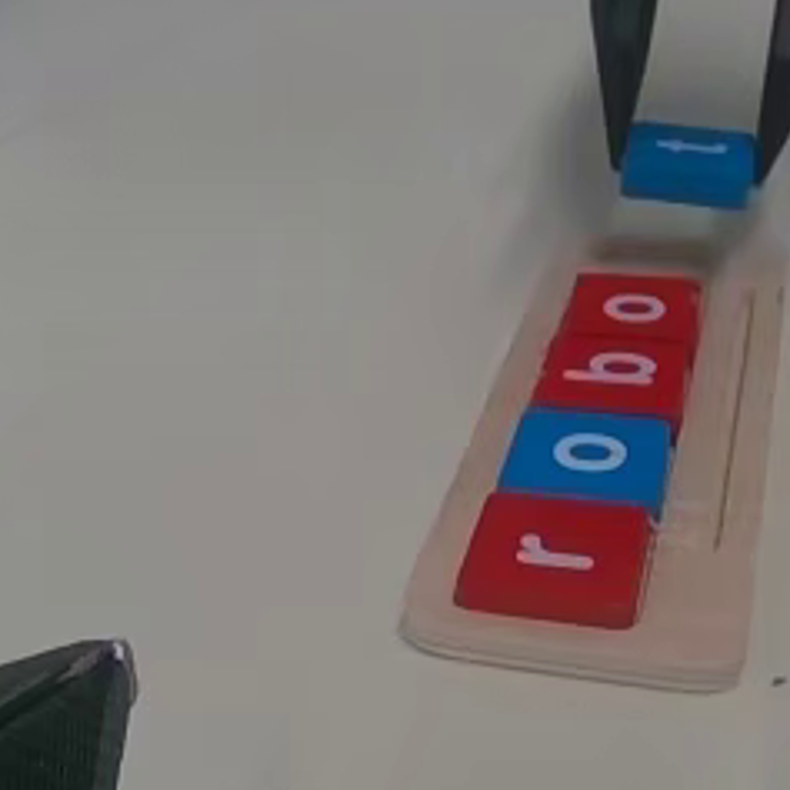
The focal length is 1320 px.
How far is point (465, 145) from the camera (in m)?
0.441
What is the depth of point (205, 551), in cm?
26.3
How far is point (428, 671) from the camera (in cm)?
23.4
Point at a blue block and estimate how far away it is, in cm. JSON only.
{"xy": [571, 451], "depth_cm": 27.6}
